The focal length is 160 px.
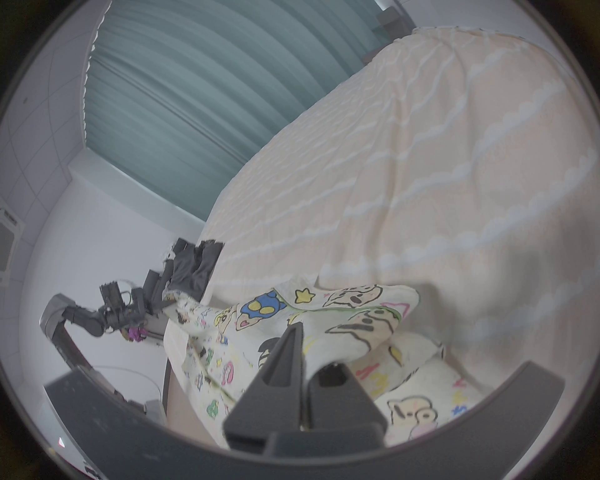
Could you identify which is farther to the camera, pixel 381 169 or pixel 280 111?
pixel 280 111

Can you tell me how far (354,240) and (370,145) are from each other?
0.20 meters

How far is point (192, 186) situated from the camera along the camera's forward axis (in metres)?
1.87

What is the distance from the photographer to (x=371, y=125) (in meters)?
0.28

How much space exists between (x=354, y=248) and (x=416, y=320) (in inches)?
3.90

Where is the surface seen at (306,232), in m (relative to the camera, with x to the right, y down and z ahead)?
(0.011, -0.012, 0.272)

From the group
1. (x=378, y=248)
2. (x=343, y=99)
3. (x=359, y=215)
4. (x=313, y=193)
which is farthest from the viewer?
(x=343, y=99)

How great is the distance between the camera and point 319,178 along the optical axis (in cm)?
32.6

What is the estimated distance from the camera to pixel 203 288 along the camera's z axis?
0.53m

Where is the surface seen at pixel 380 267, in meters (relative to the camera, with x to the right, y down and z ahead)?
(0.084, 0.029, 0.157)

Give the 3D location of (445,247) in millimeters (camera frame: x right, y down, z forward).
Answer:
(134, 6, 118)

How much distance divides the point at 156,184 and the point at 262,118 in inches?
74.85

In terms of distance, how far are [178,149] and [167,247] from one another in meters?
1.55

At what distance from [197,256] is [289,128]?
2.766 feet

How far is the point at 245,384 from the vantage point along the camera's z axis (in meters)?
0.20

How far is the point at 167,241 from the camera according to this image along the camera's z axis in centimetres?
212.5

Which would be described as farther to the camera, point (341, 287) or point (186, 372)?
point (186, 372)

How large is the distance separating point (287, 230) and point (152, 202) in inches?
112.25

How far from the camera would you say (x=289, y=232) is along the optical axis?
0.31 m

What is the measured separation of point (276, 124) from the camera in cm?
121.4

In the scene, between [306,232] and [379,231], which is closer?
[379,231]

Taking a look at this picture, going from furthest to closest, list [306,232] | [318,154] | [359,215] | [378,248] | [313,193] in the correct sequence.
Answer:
1. [318,154]
2. [313,193]
3. [306,232]
4. [359,215]
5. [378,248]

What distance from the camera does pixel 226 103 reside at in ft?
3.42
